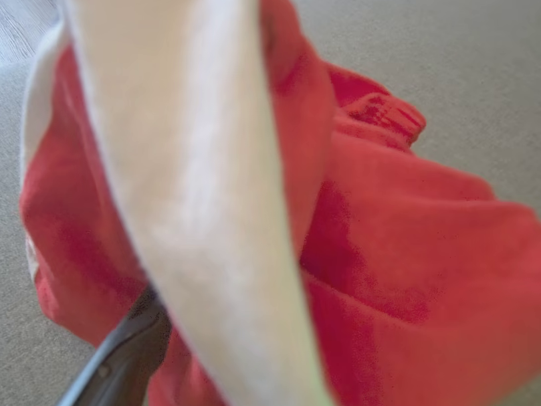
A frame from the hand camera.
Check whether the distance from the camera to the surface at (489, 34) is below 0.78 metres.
yes
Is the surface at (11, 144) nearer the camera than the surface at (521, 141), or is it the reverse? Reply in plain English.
The surface at (11, 144) sits closer.
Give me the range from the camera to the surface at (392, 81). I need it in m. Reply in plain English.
Approximately 0.257 metres.
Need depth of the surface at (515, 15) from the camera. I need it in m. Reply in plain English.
Somewhere near 0.360 metres.
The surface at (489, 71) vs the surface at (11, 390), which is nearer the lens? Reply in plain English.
The surface at (11, 390) sits closer.
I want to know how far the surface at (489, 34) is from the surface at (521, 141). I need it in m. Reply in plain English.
Just about 0.152 metres.
